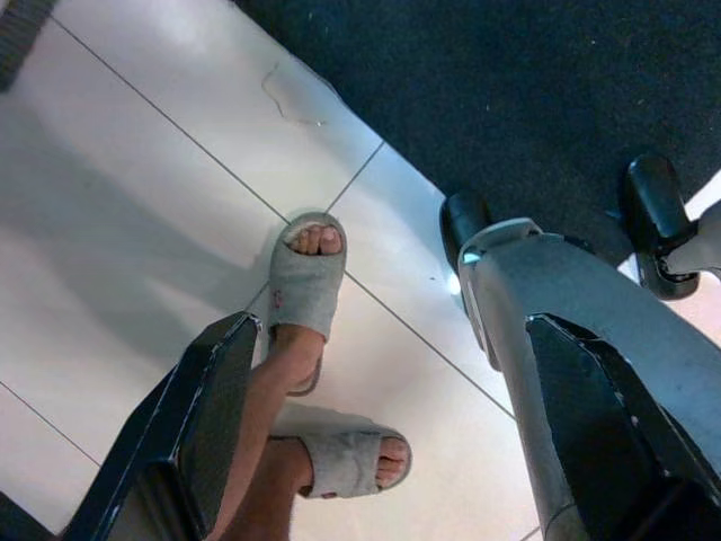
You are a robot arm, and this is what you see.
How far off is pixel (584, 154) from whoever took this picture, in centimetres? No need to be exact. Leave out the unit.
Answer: 59
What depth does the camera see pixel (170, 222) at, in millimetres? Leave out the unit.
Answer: 716
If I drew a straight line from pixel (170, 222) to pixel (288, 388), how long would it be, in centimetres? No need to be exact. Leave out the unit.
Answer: 34
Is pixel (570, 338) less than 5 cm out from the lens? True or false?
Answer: False.
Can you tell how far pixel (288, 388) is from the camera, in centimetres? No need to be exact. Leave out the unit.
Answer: 57
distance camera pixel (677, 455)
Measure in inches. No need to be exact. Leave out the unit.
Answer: 3
